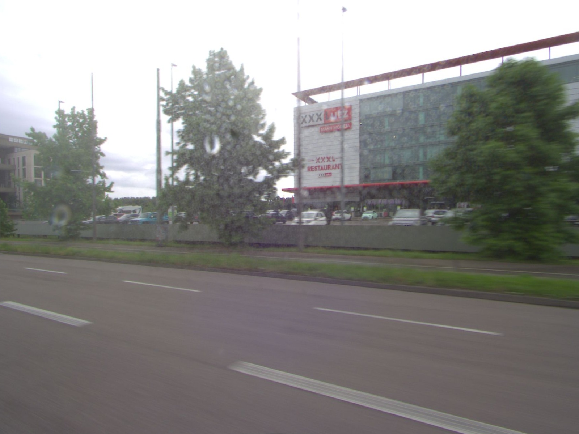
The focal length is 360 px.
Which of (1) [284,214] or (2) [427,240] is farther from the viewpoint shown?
(1) [284,214]

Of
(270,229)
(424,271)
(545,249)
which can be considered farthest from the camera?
(270,229)

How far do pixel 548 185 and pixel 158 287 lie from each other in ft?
38.7

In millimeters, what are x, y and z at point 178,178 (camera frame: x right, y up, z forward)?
(-5479, 1797, 17284)

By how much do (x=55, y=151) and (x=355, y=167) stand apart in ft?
196

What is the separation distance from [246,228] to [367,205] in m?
58.3

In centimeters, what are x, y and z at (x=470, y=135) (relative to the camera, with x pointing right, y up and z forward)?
(613, 265, 1241)

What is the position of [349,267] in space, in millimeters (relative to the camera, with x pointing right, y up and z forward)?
(1707, -1400, 10195)

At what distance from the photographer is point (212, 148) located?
56.6 ft

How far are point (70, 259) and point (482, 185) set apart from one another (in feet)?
55.0

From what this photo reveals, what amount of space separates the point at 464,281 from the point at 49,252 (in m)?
18.6

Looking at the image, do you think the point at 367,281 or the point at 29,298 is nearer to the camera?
the point at 29,298

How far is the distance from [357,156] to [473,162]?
65.1m

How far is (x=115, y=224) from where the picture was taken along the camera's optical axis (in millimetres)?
32676

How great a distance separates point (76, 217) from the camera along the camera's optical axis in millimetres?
26064

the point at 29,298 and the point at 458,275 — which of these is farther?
the point at 458,275

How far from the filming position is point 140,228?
30.9 meters

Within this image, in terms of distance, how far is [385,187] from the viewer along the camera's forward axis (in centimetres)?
6838

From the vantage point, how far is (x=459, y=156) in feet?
43.7

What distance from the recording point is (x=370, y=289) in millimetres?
8676

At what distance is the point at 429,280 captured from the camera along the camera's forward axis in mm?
8535

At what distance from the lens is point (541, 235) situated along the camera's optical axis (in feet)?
37.4

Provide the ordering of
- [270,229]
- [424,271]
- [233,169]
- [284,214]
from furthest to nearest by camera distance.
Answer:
[284,214], [270,229], [233,169], [424,271]
